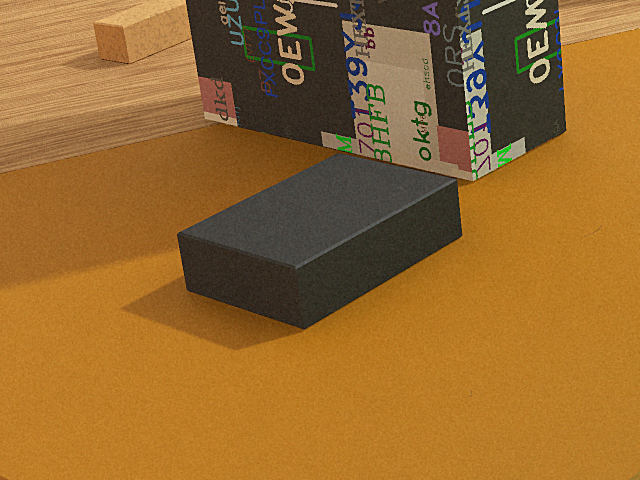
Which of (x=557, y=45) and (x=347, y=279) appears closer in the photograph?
(x=347, y=279)

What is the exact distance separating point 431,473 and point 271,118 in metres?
0.294

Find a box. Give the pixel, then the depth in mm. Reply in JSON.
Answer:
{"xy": [320, 238], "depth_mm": 530}

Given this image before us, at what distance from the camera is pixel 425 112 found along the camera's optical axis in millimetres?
625

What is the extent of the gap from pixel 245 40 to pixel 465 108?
0.126 meters

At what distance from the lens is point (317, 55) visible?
0.658 meters

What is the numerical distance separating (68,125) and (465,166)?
0.223 m

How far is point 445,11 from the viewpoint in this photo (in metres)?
0.596

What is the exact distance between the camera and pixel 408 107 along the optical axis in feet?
2.068

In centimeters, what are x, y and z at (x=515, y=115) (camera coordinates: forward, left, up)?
(63.1, -8.0, 5.1)

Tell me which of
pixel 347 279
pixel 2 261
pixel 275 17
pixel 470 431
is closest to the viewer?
pixel 470 431

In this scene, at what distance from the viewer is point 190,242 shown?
548 mm

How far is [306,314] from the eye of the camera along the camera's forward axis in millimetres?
520

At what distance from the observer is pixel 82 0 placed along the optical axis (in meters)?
0.971

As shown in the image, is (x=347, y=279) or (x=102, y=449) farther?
(x=347, y=279)

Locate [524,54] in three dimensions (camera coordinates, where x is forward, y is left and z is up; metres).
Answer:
(0.627, -0.083, 0.075)

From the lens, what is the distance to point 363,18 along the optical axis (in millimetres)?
630

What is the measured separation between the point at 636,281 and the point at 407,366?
0.296 feet
